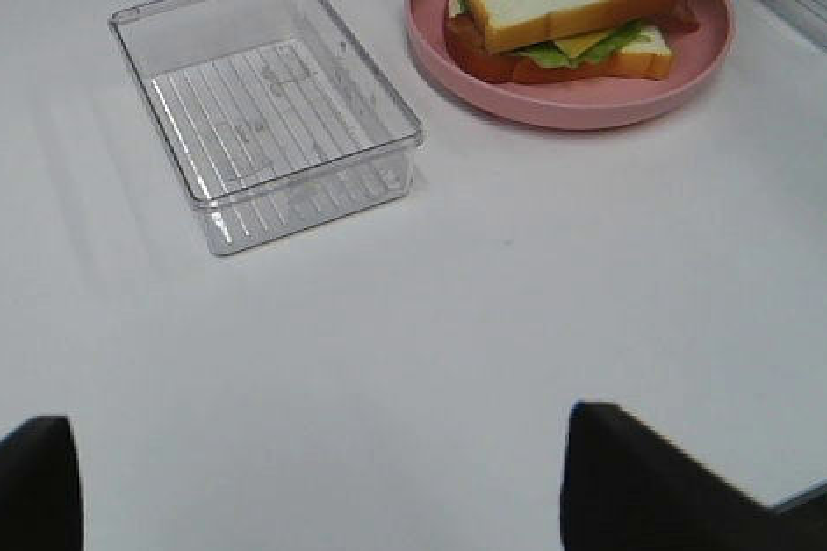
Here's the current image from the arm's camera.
### The plate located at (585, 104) is on the left or the right of the end effector?
right

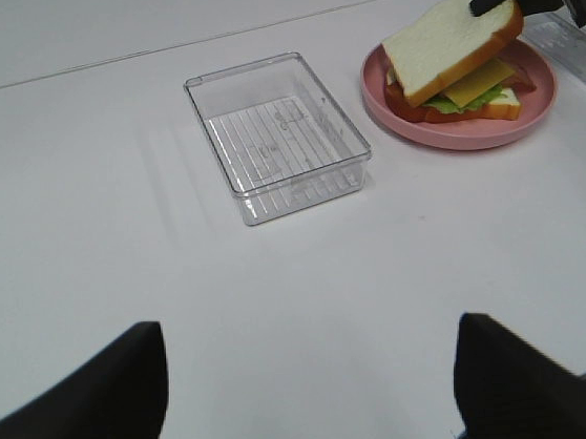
### The plate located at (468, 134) is on the left or the right of the end effector?
right

